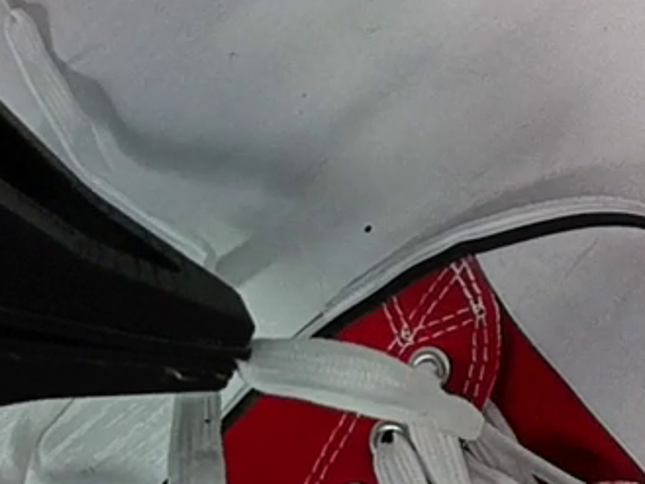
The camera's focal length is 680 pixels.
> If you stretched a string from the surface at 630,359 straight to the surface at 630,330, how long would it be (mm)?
They're about 6 millimetres apart.
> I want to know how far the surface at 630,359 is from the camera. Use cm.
The surface at 630,359 sits about 12.8 centimetres away.
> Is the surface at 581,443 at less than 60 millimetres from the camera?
nope
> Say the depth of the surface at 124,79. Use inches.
Roughly 7.6 inches.
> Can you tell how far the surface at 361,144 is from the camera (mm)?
About 185 millimetres.
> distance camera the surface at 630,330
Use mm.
Roughly 129 millimetres from the viewpoint.
